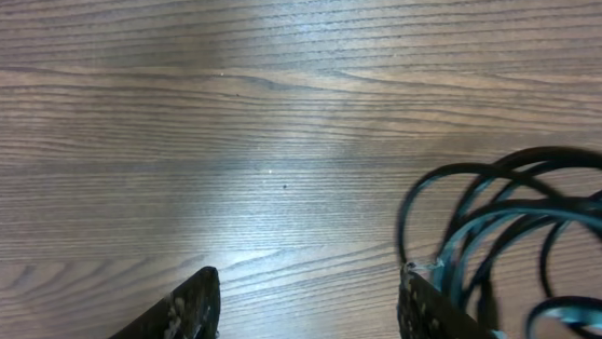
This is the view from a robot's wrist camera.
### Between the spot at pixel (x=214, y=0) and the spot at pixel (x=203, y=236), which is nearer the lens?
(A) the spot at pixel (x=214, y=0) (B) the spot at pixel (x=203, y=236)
(A)

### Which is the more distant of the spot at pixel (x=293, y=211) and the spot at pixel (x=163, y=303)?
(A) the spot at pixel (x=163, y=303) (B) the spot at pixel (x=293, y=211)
(B)

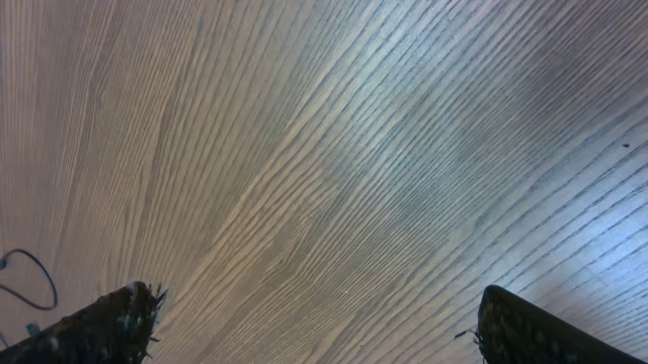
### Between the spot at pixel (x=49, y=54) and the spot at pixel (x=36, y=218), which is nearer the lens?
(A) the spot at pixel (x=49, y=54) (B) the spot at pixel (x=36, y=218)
(A)

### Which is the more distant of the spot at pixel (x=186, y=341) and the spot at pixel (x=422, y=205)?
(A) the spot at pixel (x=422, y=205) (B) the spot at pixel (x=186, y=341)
(B)

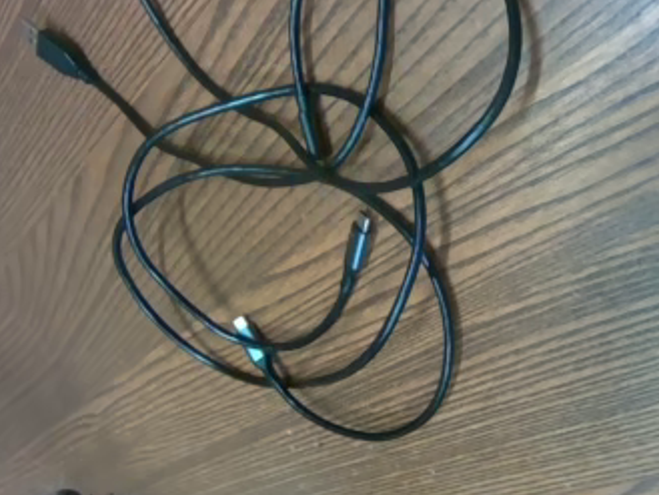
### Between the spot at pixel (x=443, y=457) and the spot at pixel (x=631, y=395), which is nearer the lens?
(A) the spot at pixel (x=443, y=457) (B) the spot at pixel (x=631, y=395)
(B)

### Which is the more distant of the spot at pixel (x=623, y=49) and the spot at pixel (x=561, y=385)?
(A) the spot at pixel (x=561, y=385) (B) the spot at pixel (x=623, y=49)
(A)

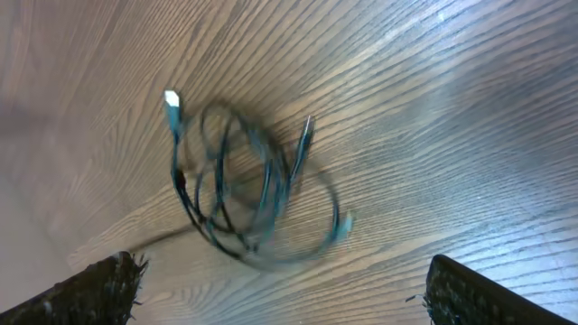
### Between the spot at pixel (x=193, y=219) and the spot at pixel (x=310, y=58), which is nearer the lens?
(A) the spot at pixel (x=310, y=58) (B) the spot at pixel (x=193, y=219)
(A)

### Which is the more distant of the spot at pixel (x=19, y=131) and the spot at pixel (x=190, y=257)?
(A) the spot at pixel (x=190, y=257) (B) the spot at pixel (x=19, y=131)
(B)

